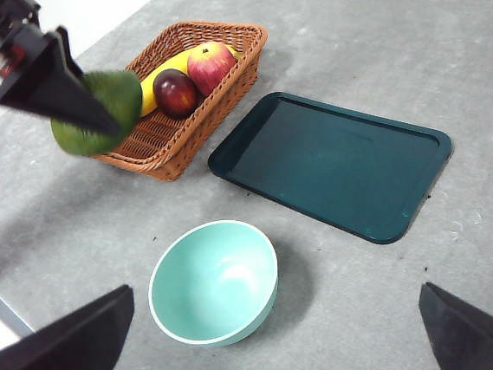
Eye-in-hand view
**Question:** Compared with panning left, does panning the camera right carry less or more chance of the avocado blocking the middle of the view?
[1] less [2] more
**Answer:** [1]

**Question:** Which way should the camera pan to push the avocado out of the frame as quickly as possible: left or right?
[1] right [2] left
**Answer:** [1]

